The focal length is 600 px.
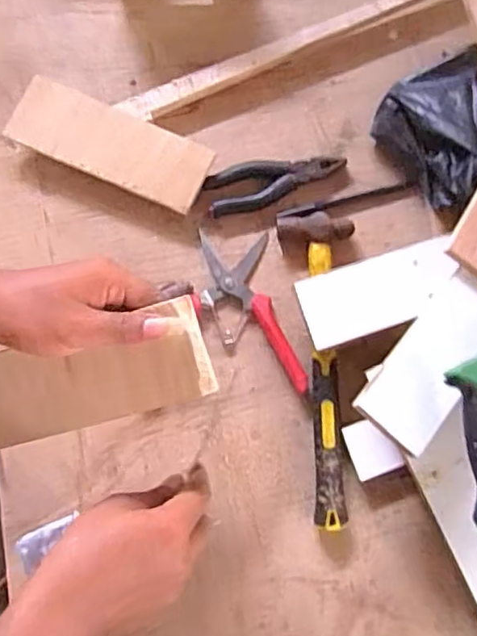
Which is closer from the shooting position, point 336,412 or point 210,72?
point 336,412

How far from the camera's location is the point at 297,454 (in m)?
0.559

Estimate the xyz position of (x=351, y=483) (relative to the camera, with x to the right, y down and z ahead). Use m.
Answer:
(0.103, 0.148, 0.550)

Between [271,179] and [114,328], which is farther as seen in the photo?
[271,179]

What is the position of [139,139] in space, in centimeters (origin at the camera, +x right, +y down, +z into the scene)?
(-9.7, -17.8, 58.6)

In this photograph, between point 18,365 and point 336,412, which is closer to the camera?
point 18,365

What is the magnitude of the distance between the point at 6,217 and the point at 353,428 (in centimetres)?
39.7

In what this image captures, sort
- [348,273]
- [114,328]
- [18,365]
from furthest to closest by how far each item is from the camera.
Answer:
[348,273], [18,365], [114,328]

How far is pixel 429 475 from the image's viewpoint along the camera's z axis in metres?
0.523

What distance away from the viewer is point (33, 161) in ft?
2.016

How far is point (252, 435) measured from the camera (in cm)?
56.3

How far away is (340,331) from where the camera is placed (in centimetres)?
52.2

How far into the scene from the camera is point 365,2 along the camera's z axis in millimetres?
616

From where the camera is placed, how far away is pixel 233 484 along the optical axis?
0.559m

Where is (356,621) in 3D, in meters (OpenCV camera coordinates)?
(0.103, 0.257, 0.534)

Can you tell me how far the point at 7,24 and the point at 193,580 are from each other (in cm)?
59.0

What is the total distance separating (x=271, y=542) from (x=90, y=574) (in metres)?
0.188

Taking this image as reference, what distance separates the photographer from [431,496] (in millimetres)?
523

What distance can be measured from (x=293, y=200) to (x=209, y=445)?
0.249 meters

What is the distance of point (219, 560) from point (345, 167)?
388 mm

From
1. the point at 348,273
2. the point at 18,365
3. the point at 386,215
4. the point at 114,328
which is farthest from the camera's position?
the point at 386,215

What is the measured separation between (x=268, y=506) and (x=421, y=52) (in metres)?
0.498

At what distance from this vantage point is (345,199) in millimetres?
600
